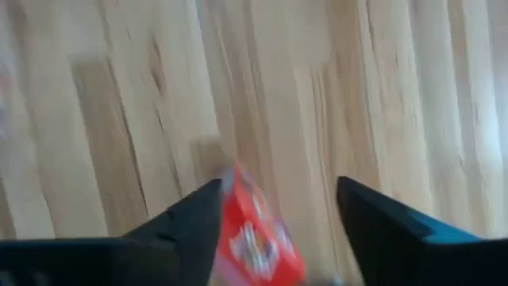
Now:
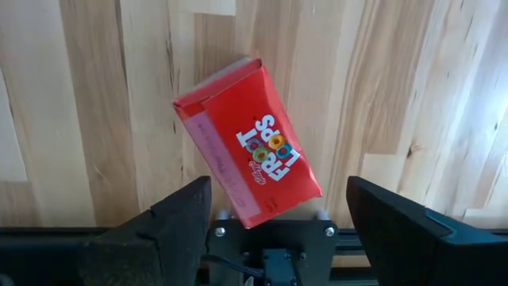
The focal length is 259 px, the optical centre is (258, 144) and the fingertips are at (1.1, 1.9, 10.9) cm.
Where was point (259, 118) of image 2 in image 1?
[242, 225]
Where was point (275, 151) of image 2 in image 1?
[261, 251]
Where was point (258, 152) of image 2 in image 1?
[249, 256]
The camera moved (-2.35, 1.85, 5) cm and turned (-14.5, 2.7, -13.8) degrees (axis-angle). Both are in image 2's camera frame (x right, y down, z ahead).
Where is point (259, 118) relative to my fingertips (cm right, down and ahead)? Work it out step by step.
In image 1: (242, 225)
Lens distortion: small
With the camera's turn undone = (242, 225) rotated by (14.5, -2.7, 13.8) degrees = (220, 151)
Parallax in x = 220 - 259 = -39 px
Pixels from centre = 220 - 258 = -38 px
Depth = (focal length * move right - pixels from centre * move ahead) / parallax = (259 * (-2.35) - (-38) * 5) / (-39) = (-608.65 - (-190)) / (-39) = -418.65 / (-39) = 10.7 cm
Right of the camera = (x - centre x) * depth / focal length = (259 - 258) * 10.7 / 259 = 0.0 cm
Down from the camera = (y - centre y) * depth / focal length = (118 - 144) * 10.7 / 259 = -1.1 cm
From the fingertips = (right, down, depth) - fingertips = (0.0, -1.1, 10.7) - (1.1, 1.9, 10.9) = (-1.1, -3.0, -0.2) cm
Between the fingers? no
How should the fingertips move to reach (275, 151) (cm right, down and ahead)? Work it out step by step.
In image 1: (261, 251)
Lens distortion: small
With the camera's turn undone = (261, 251) rotated by (14.5, -2.7, 13.8) degrees = (233, 177)
Parallax in x = 233 - 275 = -42 px
Pixels from centre = 233 - 258 = -25 px
Depth = (focal length * move right - pixels from centre * move ahead) / parallax = (259 * (-2.35) - (-25) * 5) / (-42) = (-608.65 - (-125)) / (-42) = -483.65 / (-42) = 11.5 cm
Right of the camera = (x - centre x) * depth / focal length = (275 - 258) * 11.5 / 259 = 0.8 cm
Down from the camera = (y - centre y) * depth / focal length = (151 - 144) * 11.5 / 259 = 0.3 cm
From the fingertips = (right, down, depth) - fingertips = (0.8, 0.3, 11.5) - (1.1, 1.9, 10.9) = (-0.3, -1.6, 0.6) cm
Between the fingers? maybe
